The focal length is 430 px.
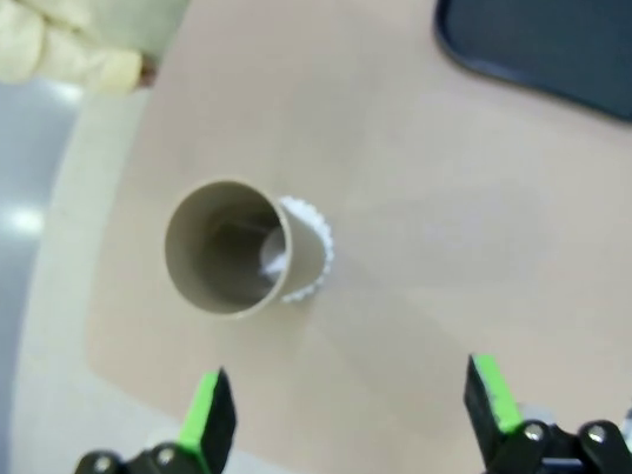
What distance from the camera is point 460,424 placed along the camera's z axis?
0.359 m

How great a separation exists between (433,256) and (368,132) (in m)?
0.131

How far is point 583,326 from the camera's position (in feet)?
1.114

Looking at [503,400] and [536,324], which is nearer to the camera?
[503,400]

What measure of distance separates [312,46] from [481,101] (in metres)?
0.180

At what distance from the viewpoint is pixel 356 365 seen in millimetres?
384

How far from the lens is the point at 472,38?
37.7 cm

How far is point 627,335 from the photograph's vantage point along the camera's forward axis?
32.7 centimetres

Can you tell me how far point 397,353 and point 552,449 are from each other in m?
0.294

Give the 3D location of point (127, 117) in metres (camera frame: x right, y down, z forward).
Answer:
(-0.713, -0.453, 1.477)

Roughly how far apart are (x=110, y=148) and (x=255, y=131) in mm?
1308

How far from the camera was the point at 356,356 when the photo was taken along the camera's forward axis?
0.385m

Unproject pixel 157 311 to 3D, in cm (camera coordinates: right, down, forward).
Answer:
(-16.9, 7.9, 43.2)

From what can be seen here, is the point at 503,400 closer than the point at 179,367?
Yes

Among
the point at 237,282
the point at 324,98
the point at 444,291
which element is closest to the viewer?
the point at 237,282

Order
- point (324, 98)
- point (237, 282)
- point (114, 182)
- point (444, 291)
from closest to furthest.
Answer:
1. point (237, 282)
2. point (444, 291)
3. point (324, 98)
4. point (114, 182)

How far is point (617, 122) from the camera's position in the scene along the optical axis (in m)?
0.342

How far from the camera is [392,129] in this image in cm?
39.1

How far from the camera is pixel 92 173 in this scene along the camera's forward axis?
1496 millimetres

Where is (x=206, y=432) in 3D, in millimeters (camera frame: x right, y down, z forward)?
(-28, 50, 99)

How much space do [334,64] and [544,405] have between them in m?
0.390

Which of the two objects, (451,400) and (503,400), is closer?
(503,400)

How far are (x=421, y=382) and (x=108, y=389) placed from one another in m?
1.441
